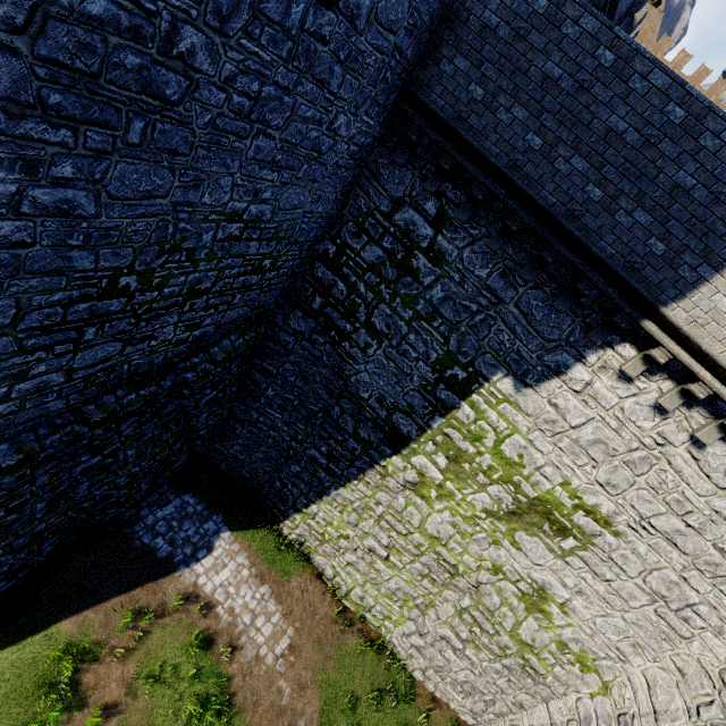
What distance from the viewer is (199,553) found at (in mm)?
11539

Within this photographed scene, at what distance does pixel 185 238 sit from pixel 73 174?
6.99ft

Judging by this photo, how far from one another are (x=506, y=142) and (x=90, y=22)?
264 inches

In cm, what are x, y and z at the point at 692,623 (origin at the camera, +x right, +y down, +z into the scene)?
(833, 658, 917)

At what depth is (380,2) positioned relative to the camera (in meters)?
5.66

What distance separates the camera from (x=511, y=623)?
11.3m

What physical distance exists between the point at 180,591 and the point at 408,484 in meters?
7.42

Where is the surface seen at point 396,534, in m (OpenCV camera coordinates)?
(1.11, 5.70, 12.05)

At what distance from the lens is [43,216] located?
4.30m

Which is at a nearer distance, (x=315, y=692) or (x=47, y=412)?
(x=47, y=412)

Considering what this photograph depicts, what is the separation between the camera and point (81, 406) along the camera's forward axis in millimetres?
7645

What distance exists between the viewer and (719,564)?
332 inches

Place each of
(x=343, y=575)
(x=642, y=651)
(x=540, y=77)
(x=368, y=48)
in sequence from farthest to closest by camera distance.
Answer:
(x=343, y=575) > (x=642, y=651) > (x=540, y=77) > (x=368, y=48)

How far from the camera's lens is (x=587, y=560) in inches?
389

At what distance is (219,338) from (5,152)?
21.3 ft

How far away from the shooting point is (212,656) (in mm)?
10156

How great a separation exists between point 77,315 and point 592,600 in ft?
45.9

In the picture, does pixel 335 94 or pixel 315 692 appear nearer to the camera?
pixel 335 94

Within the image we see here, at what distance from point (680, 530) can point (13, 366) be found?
13804 mm

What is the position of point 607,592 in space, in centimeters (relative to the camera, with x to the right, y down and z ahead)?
(668, 628, 992)

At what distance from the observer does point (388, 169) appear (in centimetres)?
884

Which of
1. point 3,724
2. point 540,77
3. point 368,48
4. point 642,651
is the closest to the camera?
point 368,48

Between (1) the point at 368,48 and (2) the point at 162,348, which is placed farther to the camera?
(2) the point at 162,348
